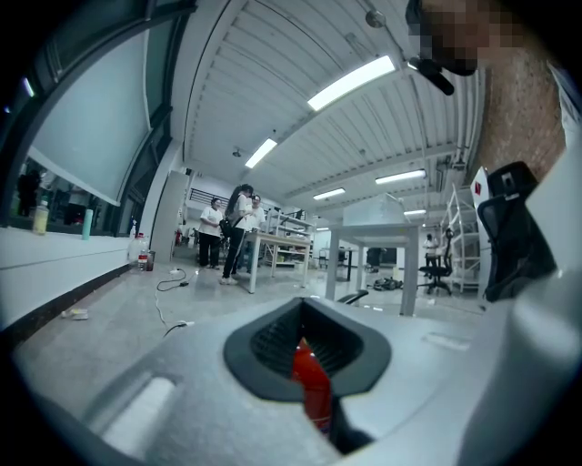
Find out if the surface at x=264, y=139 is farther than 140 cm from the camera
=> Yes.
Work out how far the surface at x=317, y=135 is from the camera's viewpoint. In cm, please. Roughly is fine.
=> 229
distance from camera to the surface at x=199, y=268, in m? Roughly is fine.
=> 2.14
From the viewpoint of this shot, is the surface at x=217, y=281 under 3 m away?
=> Yes.
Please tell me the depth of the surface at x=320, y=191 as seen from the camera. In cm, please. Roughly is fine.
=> 422
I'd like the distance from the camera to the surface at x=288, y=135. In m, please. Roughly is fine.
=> 2.24
